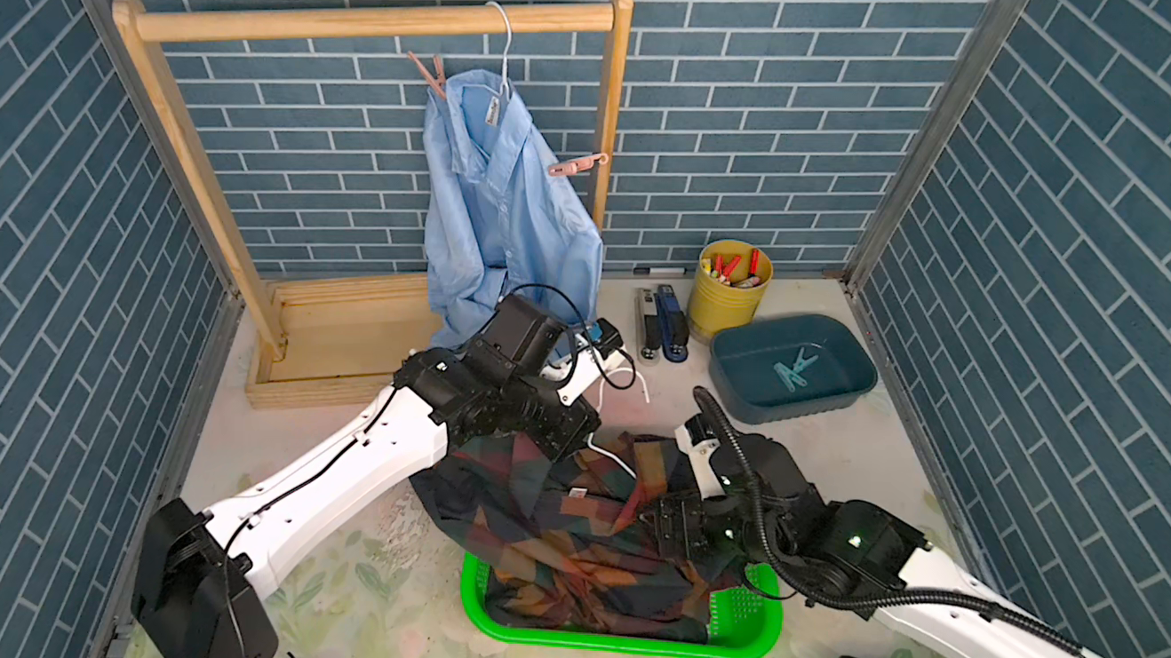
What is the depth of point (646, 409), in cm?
105.0
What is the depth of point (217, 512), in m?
0.446
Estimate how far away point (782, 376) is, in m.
1.081
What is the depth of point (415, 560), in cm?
89.3
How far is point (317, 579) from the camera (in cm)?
87.5
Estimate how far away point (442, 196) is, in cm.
100.3
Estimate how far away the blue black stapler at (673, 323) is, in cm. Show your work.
Opposite edges: (666, 284), (680, 362)
True span ≈ 14.3 cm
Span in pixels = √((680 - 666)² + (362 - 284)²) = 79 px
Focal length ≈ 650 px
Distance from the camera = focal length · true span / span in pixels = 650 · 14.3 / 79 = 117.7 cm
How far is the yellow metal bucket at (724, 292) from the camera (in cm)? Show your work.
Opposite edges: (703, 343), (746, 240)
True span ≈ 18.1 cm
Span in pixels = √((746 - 703)² + (343 - 240)²) = 112 px
Distance from the camera = focal length · true span / span in pixels = 650 · 18.1 / 112 = 105.0 cm
